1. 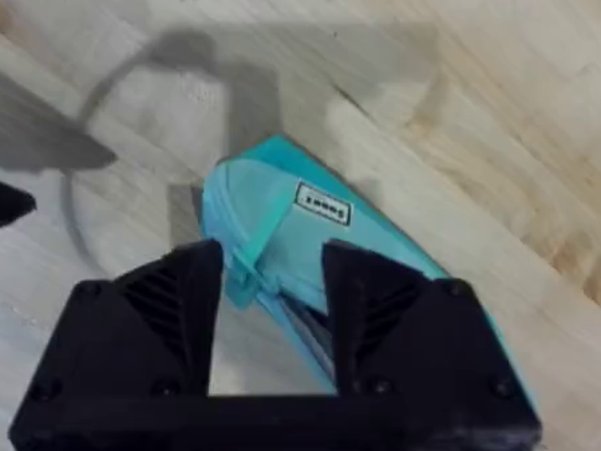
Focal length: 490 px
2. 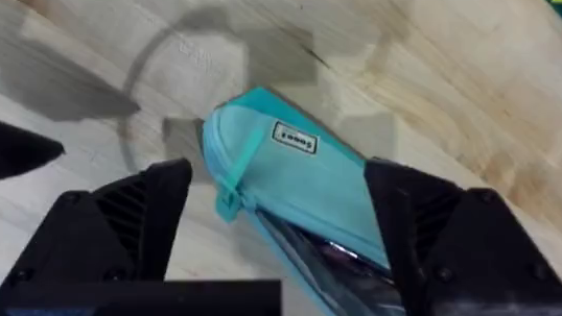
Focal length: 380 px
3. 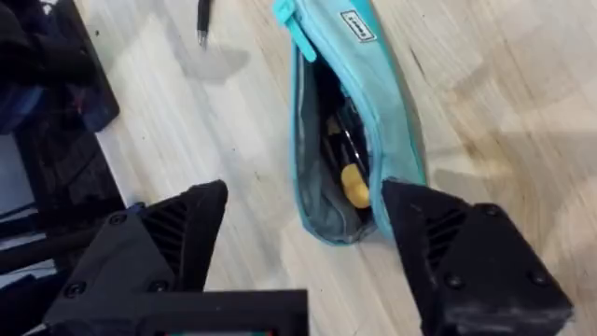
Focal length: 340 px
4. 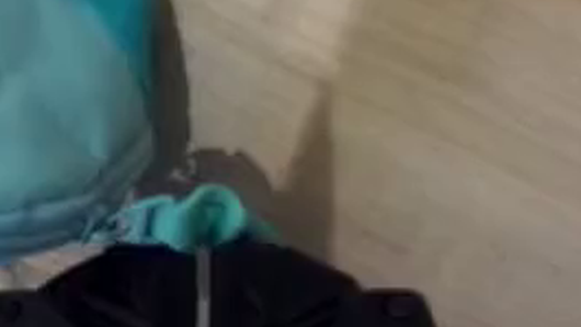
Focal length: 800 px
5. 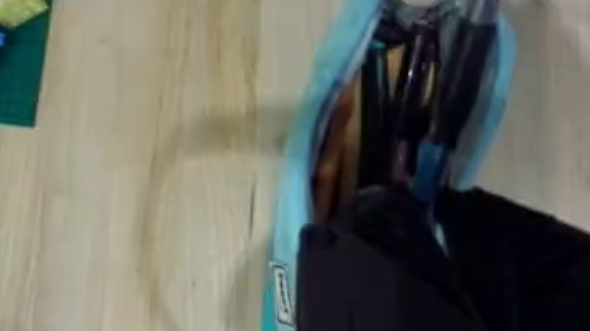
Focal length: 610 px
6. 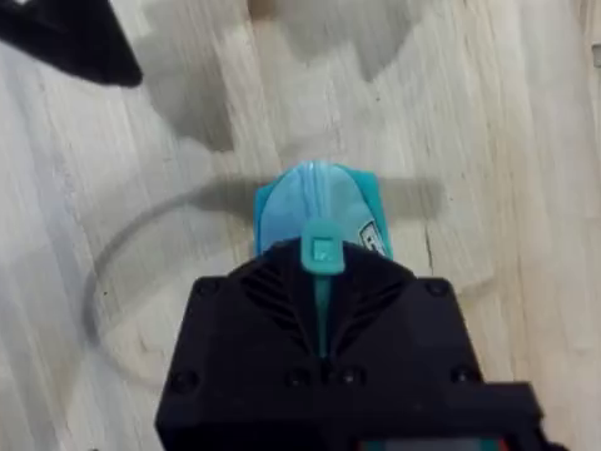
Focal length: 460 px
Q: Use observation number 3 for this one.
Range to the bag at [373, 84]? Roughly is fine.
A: approximately 26 centimeters
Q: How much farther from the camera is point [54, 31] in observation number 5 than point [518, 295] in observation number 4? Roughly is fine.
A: 17 centimeters
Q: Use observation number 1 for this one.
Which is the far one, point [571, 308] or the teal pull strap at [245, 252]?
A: point [571, 308]
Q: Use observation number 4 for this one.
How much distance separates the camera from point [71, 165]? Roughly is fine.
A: approximately 16 centimeters
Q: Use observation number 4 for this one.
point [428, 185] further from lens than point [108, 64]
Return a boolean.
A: true
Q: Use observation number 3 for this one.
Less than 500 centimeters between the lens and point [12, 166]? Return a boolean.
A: true
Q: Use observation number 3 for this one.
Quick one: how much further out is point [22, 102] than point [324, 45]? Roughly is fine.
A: approximately 123 centimeters
